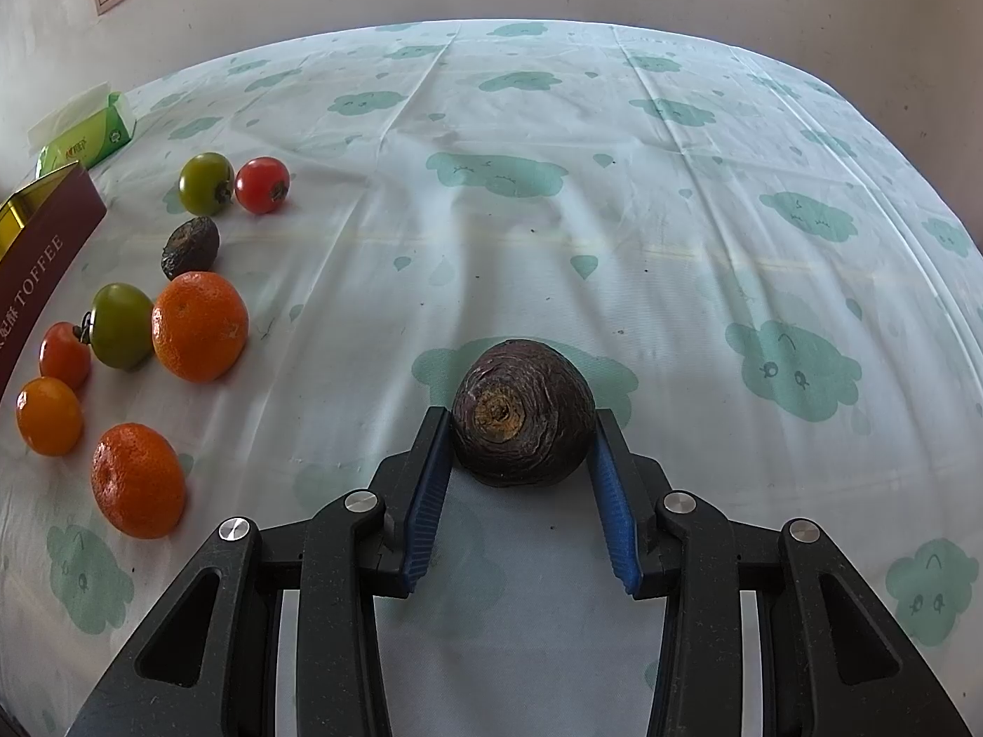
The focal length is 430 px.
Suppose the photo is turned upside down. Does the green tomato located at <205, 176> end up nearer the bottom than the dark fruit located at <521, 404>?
Yes
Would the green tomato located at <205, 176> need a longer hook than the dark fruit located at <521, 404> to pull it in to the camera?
Yes
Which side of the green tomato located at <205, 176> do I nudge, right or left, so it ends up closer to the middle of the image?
Left
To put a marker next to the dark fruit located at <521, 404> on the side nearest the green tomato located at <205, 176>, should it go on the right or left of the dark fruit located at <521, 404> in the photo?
Left
